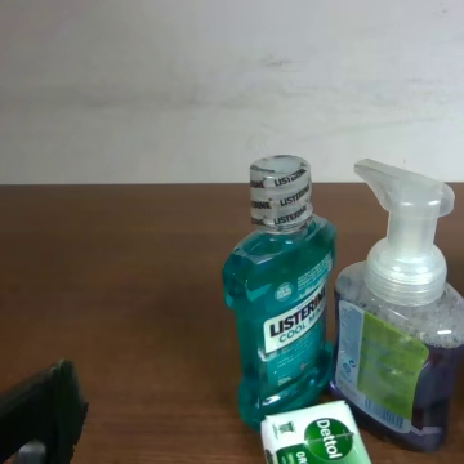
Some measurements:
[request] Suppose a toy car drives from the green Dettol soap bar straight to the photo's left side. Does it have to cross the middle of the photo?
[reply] Yes.
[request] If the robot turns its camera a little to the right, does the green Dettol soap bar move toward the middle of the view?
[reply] Yes.
